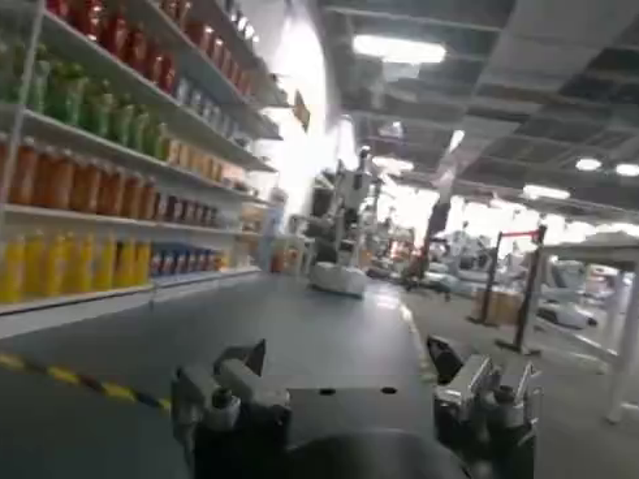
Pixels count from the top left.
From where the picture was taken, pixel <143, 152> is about 7.0 feet away.
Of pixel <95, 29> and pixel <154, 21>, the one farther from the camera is pixel <154, 21>.
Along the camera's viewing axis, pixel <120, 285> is 6.9 feet out.
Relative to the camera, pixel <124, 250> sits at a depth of 6.9 feet.
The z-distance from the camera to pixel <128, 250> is 7.0 feet.
